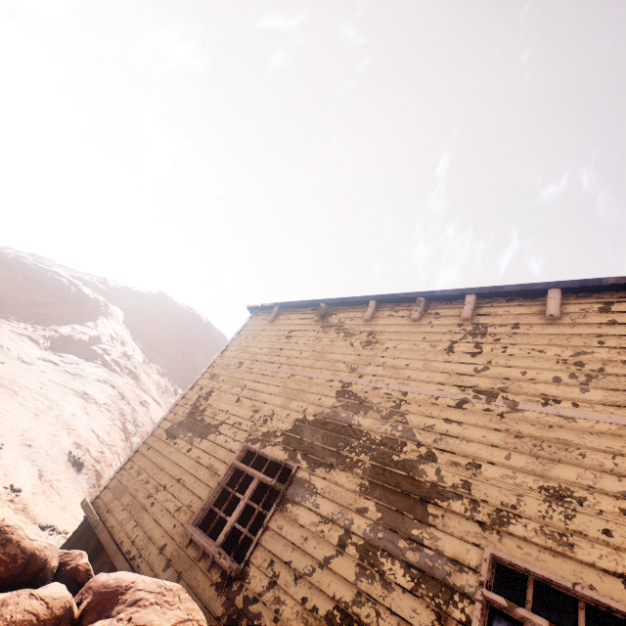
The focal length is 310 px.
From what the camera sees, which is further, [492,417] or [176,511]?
[176,511]

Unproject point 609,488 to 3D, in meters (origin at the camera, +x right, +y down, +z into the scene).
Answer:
(2.79, 1.65, 2.94)

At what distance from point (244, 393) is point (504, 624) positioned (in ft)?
17.7

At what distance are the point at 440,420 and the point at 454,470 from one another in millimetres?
709

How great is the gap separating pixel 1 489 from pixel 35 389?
314 inches

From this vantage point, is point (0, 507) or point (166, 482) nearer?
point (166, 482)

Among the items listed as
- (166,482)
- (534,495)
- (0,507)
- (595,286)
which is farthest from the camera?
(0,507)

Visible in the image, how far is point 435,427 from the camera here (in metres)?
4.21

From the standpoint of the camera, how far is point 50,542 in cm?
243

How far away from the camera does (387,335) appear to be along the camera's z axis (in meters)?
6.09

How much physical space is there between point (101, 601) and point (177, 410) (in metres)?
5.94

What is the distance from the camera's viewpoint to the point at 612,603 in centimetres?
243

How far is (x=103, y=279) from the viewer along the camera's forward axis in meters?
44.8

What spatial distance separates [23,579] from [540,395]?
5145mm

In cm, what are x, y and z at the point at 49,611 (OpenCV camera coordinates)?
(-164, 186, 195)

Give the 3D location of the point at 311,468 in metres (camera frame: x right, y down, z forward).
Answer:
(-0.02, 2.32, 4.69)

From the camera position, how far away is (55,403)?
13.9 m

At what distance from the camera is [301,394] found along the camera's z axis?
6031 mm

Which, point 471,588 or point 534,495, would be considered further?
point 534,495

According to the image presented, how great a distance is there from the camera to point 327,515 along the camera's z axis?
404 cm

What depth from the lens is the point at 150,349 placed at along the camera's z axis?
37000mm

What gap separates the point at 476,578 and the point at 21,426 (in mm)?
13541

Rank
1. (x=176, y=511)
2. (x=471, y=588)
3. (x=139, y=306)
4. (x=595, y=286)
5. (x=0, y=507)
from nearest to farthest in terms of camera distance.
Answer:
(x=471, y=588) → (x=595, y=286) → (x=176, y=511) → (x=0, y=507) → (x=139, y=306)
